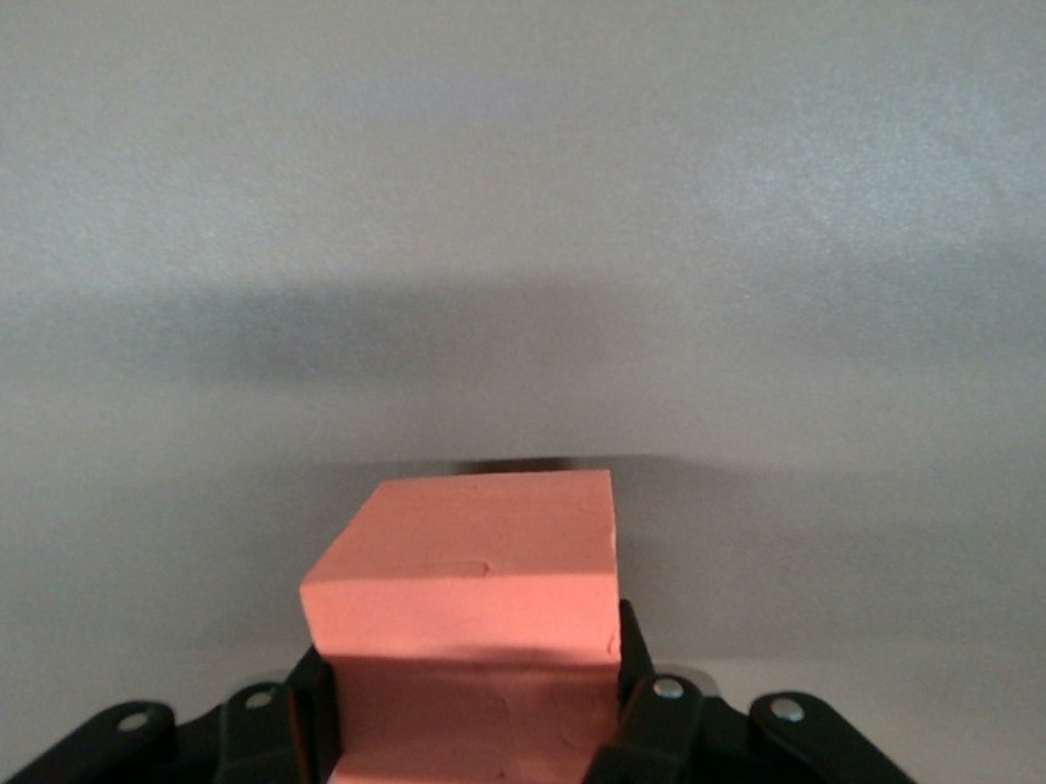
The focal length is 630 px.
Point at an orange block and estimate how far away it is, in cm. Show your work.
Pixel: (460, 603)
Edges: (313, 637), (618, 625)
Span in pixels = sqrt((618 - 313)**2 + (637 - 625)**2) = 305 px
Real span ~ 6.0 cm
Distance from the camera = focal length * real span / span in pixels = 630 * 6.0 / 305 = 12.4 cm
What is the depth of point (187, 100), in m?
0.183
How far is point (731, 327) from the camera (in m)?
0.179
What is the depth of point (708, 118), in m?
0.169
